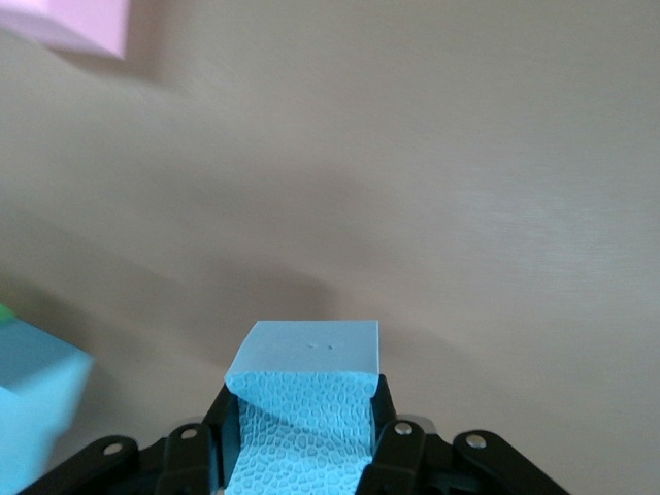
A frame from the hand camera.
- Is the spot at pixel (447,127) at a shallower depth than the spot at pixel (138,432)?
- yes
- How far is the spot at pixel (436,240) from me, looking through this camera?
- I'd say 23.6 cm.
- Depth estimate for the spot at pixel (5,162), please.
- About 26.3 cm from the camera.
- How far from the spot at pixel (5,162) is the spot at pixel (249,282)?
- About 18.2 cm.
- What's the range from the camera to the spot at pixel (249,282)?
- Depth: 25.4 cm.
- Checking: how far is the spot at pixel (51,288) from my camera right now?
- Roughly 26.8 cm.
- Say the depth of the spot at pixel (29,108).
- Estimated at 25.7 cm.
